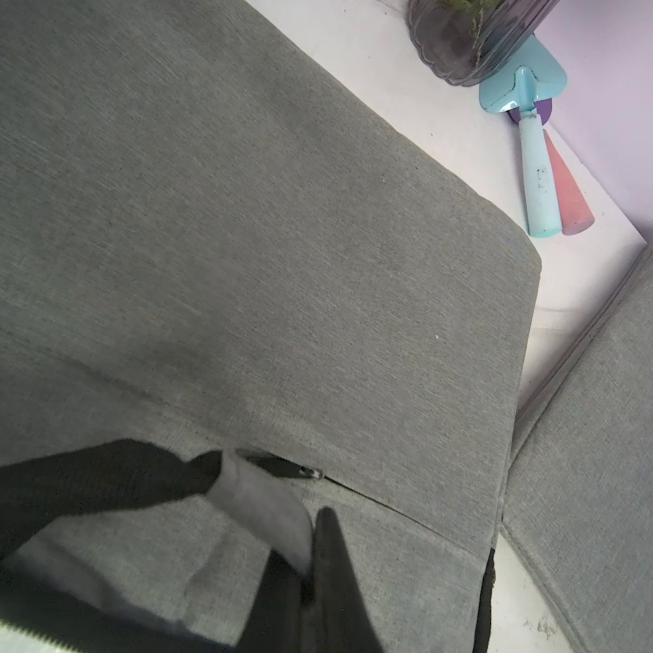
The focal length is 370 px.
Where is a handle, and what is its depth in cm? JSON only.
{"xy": [541, 191], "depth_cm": 33.7}
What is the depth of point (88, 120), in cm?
16.7
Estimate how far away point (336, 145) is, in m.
0.225
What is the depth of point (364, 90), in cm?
30.1
